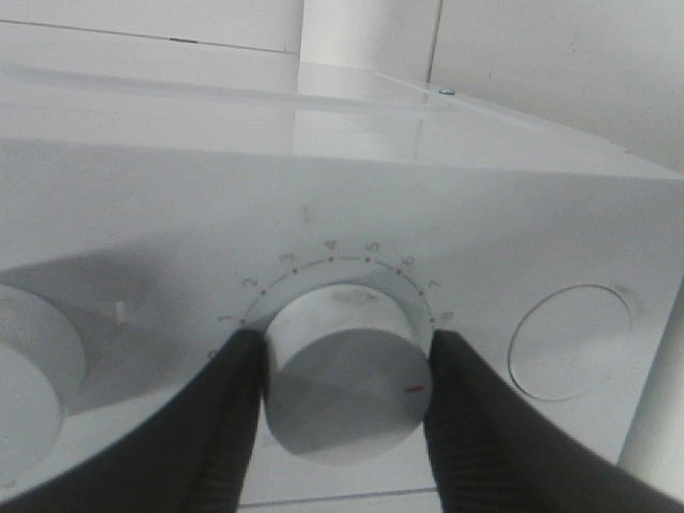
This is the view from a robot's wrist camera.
- greater camera distance (the round button at (570, 327), the surface at (14, 378)): The round button at (570, 327)
- sensor-to-surface at (248, 320) distance: 11.6 centimeters
- sensor-to-surface at (263, 470) distance: 13.2 centimeters
- depth order the surface at (409, 188) vs the surface at (466, 482) - farther: The surface at (409, 188)
- the surface at (364, 378) camera range: 10.6 centimeters
